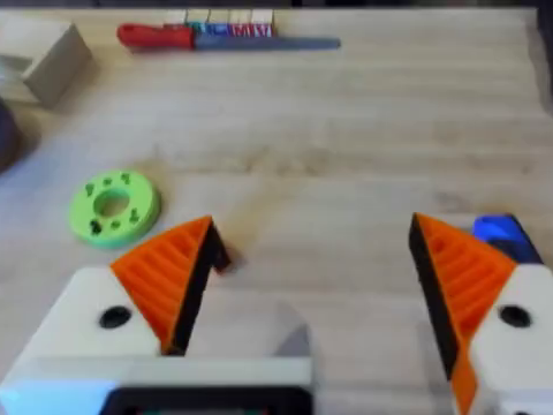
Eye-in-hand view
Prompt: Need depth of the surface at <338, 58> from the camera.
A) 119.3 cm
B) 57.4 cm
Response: B)

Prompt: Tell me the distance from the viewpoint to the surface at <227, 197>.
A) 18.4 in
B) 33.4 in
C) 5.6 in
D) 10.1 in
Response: A)

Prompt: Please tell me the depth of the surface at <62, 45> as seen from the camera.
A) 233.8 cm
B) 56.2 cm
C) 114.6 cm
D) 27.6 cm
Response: B)

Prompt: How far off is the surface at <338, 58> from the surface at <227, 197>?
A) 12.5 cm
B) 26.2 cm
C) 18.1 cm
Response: B)

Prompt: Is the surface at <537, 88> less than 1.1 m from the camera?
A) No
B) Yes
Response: B)

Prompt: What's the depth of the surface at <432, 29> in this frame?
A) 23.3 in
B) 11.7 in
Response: A)

